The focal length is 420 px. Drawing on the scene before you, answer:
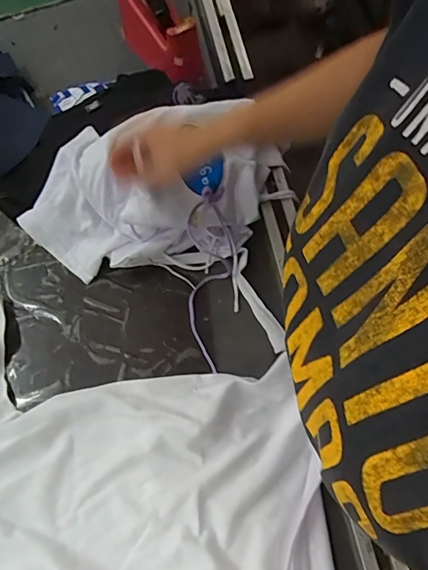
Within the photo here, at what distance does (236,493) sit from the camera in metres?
0.496

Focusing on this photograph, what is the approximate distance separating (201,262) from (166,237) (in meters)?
0.064

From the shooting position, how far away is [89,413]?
550 mm

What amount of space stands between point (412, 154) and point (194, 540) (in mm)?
472

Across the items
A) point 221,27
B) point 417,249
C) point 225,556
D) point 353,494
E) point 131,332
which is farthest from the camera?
point 221,27

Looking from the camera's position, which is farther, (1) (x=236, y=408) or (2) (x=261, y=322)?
(2) (x=261, y=322)

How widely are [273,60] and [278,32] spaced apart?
13.0 cm

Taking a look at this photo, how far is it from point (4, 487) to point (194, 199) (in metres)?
0.447

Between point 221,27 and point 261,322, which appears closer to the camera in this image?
point 261,322

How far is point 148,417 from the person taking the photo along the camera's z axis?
0.538 meters

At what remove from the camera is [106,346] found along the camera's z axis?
0.600m

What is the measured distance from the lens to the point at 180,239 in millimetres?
624

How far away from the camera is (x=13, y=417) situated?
21.80 inches

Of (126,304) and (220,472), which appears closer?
(220,472)

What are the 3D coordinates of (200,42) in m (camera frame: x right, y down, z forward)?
(-0.022, -0.409, 0.746)

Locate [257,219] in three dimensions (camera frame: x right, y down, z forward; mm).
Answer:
(68, -99, 648)

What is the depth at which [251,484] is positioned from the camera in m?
0.499

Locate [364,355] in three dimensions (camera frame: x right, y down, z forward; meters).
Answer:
(0.090, 0.042, 0.241)

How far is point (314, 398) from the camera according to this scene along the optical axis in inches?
11.84

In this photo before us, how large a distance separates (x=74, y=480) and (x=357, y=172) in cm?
48.5

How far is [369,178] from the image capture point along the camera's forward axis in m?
0.257

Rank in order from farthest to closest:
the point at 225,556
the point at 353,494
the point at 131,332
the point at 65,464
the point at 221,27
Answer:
the point at 221,27 → the point at 131,332 → the point at 65,464 → the point at 225,556 → the point at 353,494

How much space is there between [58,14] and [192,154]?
0.626 m
